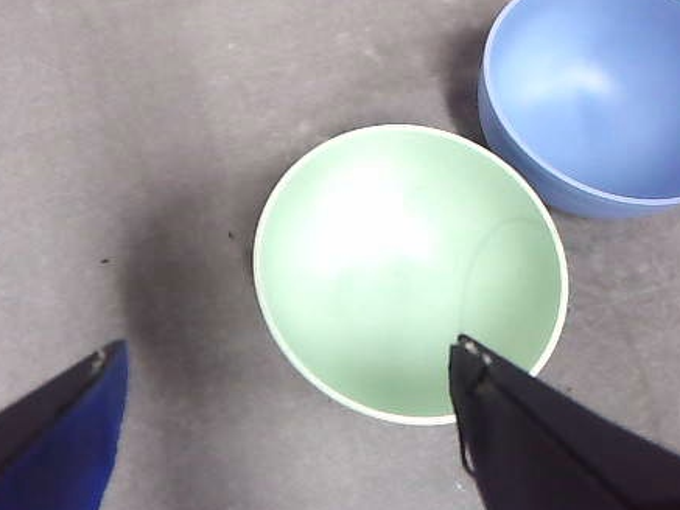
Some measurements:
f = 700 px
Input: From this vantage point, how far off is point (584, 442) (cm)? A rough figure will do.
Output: I'd estimate 9 centimeters.
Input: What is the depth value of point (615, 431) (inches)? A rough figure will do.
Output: Estimated at 4 inches.
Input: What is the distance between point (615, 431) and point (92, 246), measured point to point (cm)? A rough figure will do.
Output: Close to 36 centimeters.
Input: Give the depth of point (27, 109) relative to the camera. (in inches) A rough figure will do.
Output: Around 17 inches.
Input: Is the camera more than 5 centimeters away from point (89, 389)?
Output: Yes.
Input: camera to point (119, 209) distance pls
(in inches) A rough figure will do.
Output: About 17 inches from the camera.
